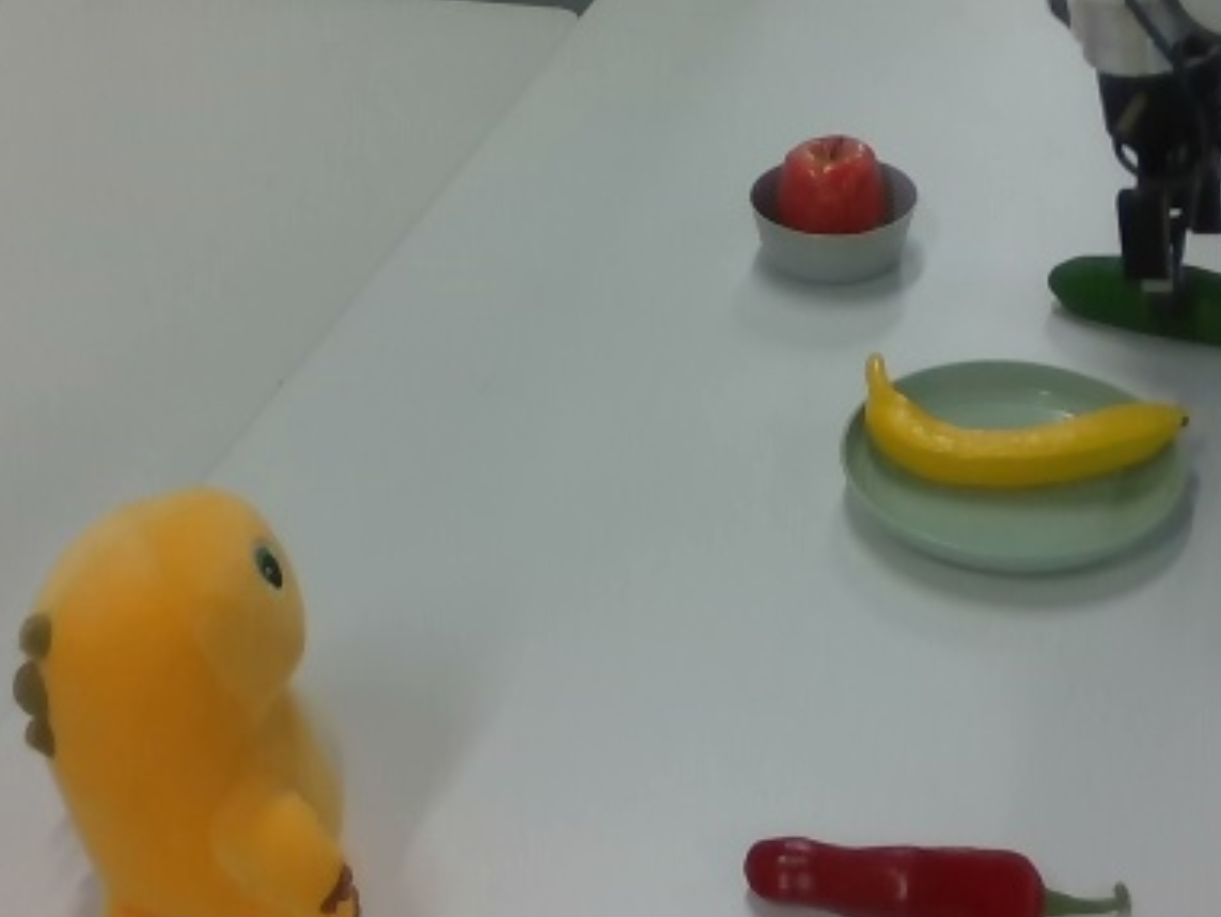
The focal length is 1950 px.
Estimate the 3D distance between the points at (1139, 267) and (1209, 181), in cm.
11.7
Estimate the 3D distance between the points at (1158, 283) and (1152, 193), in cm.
7.4
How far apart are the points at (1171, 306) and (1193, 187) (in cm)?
7.6
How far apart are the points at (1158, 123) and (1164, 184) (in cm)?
4.0
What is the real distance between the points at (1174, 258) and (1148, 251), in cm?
1.8
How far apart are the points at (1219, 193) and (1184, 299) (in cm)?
9.5
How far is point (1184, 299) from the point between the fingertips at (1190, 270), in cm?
5.2
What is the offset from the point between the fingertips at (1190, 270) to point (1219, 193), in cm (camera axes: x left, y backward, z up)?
-2.0, -0.3, 5.0
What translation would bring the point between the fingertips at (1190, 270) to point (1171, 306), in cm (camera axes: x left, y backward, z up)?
2.7, 4.5, -2.6
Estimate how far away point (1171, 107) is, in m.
1.160
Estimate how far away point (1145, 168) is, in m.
1.191
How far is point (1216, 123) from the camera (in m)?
1.172
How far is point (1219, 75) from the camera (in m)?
1.160
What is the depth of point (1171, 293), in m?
1.219
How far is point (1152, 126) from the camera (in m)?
1.171
